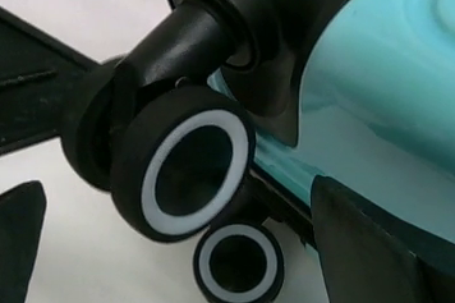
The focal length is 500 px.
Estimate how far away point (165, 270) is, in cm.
34.3
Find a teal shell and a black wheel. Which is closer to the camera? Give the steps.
Teal shell: at (451, 92), depth ≈ 13.2 cm
Black wheel: at (184, 156), depth ≈ 16.6 cm
Depths: 13.2 < 16.6
Closer to the camera: teal shell
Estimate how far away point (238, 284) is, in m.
0.32
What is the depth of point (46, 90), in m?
0.19
